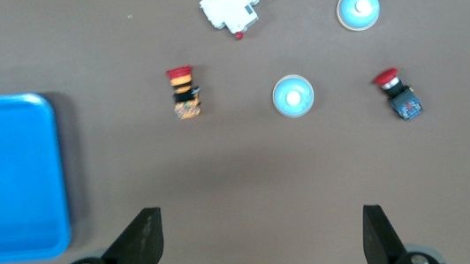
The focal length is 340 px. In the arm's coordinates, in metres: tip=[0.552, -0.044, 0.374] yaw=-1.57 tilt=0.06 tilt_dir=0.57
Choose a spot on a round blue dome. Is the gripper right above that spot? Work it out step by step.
Round blue dome: at (358, 9)
Going straight down, the gripper lands at: (283, 112)
Gap right in the picture ~ 0.111 m
Gap up in the picture ~ 0.153 m
Picture right, in the arm's axes = (cos(yaw), sin(yaw)) = (cos(-1.57), sin(-1.57)) = (0.001, -1.000)
Picture up, in the arm's axes = (-sin(yaw), cos(yaw)) = (1.000, 0.001)
Move = gap right * picture right + gap up * picture up = 0.111 * (0.001, -1.000) + 0.153 * (1.000, 0.001) = (0.153, -0.111) m
Target = tip + move = (0.552, -0.044) + (0.153, -0.111) = (0.705, -0.155) m
Distance to move = sqrt(0.153**2 + (-0.111)**2) = 0.189 m
Lined up (within 0.02 m)? 0.189 >= 0.02, so no
